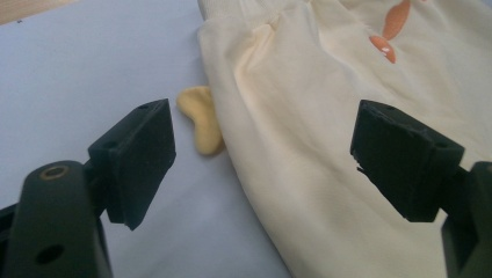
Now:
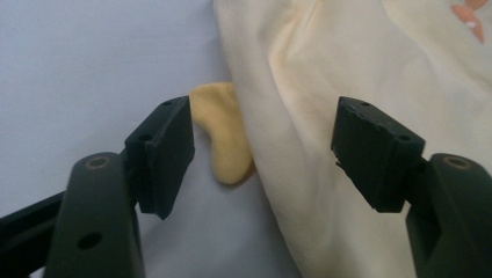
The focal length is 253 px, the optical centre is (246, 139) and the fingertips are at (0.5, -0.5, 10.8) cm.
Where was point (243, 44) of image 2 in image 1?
[215, 60]
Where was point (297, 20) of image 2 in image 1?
[256, 45]
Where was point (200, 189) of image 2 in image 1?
[186, 159]
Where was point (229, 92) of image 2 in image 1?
[207, 92]
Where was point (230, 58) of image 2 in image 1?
[207, 70]
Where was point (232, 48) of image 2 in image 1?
[208, 63]
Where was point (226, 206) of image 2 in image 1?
[205, 173]
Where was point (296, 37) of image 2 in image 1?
[254, 56]
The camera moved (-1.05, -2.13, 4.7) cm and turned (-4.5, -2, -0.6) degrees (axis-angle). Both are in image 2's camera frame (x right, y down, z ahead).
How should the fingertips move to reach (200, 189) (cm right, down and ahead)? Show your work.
Same point in image 1: (186, 159)
Lens distortion: small
With the camera's turn undone = (186, 159) rotated by (4.5, 2, 0.6) degrees = (195, 138)
Disparity in y = 138 - 189 = -51 px
Pixels from centre = 138 - 139 = -1 px
Depth = (focal length * move down - pixels from centre * move ahead) / disparity = (253 * (-2.13) - (-1) * 4.7) / (-51) = (-538.89 - (-4.7)) / (-51) = -534.19 / (-51) = 10.5 cm
Right of the camera = (x - centre x) * depth / focal length = (200 - 246) * 10.5 / 253 = -1.9 cm
Down from the camera = (y - centre y) * depth / focal length = (189 - 139) * 10.5 / 253 = 2.1 cm
Offset = (right, down, depth) - fingertips = (-1.9, 2.1, 10.5) - (0.5, -0.5, 10.8) = (-2.4, 2.6, -0.3) cm
Is that point where the fingertips would close? no
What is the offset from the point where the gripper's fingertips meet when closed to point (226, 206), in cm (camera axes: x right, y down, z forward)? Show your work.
Same point in image 1: (205, 173)
Lens distortion: small
With the camera's turn undone = (205, 173) rotated by (4.5, 2, 0.6) degrees = (214, 152)
Disparity in y = 152 - 206 = -54 px
Pixels from centre = 152 - 139 = 13 px
Depth = (focal length * move down - pixels from centre * move ahead) / disparity = (253 * (-2.13) - 13 * 4.7) / (-54) = (-538.89 - 61.1) / (-54) = -599.99 / (-54) = 11.1 cm
Right of the camera = (x - centre x) * depth / focal length = (226 - 246) * 11.1 / 253 = -0.9 cm
Down from the camera = (y - centre y) * depth / focal length = (206 - 139) * 11.1 / 253 = 2.9 cm
Offset = (right, down, depth) - fingertips = (-0.9, 2.9, 11.1) - (0.5, -0.5, 10.8) = (-1.4, 3.4, 0.3) cm
Is that point where the fingertips would close? no
